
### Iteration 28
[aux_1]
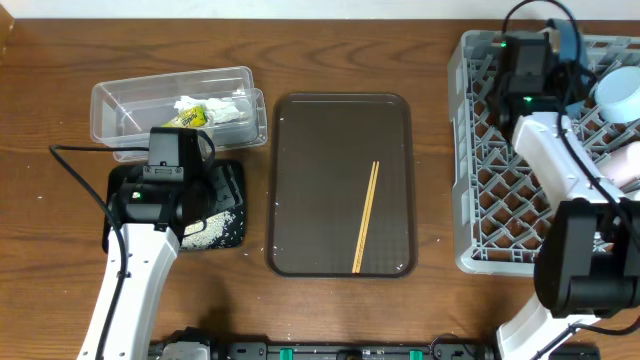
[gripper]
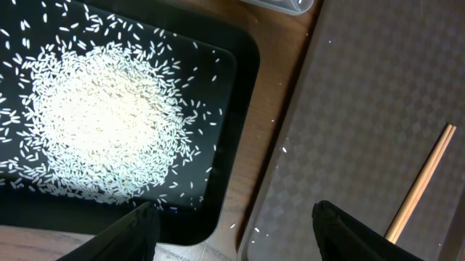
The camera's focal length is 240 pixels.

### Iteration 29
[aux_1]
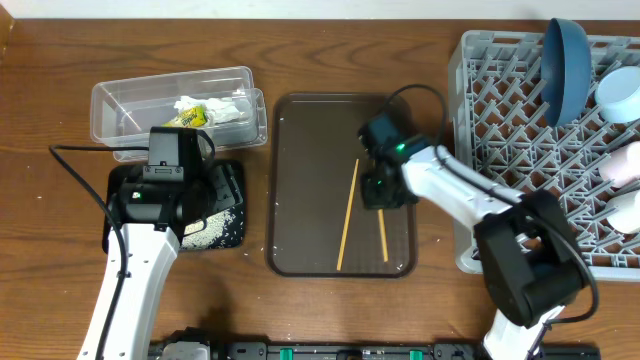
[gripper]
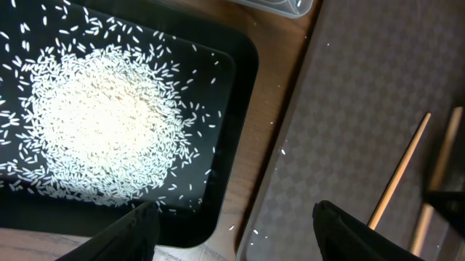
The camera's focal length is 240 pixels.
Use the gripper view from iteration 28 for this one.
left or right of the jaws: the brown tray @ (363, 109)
right
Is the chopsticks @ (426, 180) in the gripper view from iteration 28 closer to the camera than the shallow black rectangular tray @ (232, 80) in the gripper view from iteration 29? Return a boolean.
false
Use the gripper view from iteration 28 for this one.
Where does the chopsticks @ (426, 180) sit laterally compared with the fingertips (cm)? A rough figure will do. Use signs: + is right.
25
